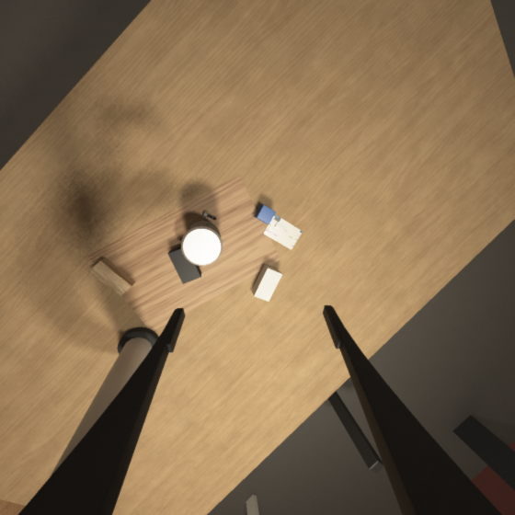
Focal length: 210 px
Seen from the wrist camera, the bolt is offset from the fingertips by 9.5cm left.
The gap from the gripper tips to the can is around 28.7cm.
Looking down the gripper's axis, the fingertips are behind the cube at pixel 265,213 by 36.4cm.
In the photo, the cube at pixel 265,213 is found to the right of the gripper.
